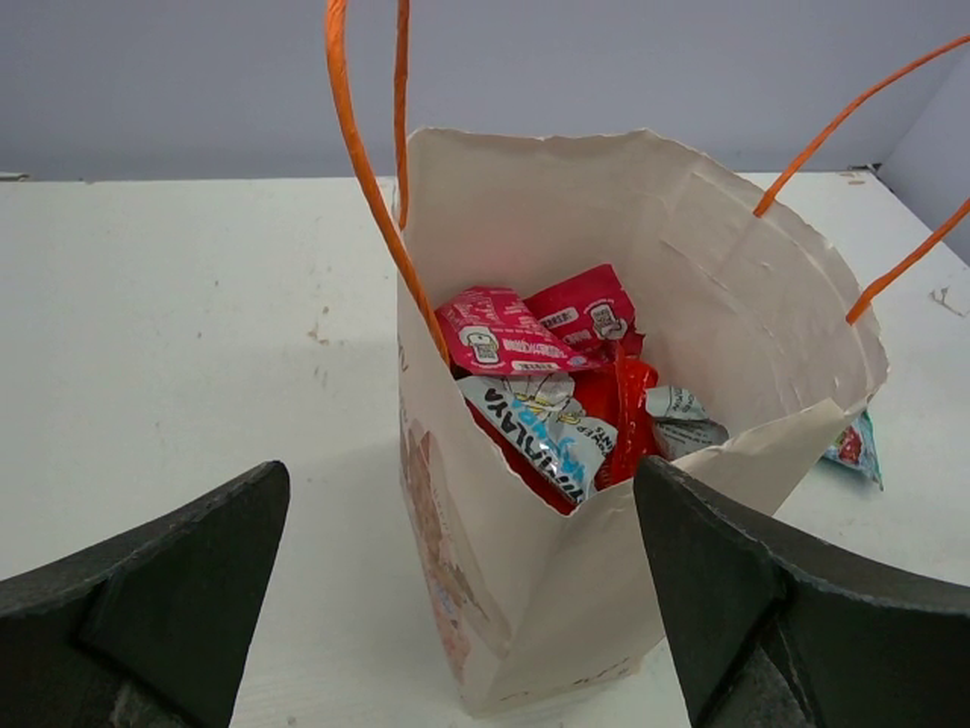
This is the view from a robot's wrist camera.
Q: How far does the bag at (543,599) sit from the gripper fingertips? Tell me briefly.
A: Approximately 8.6 centimeters.
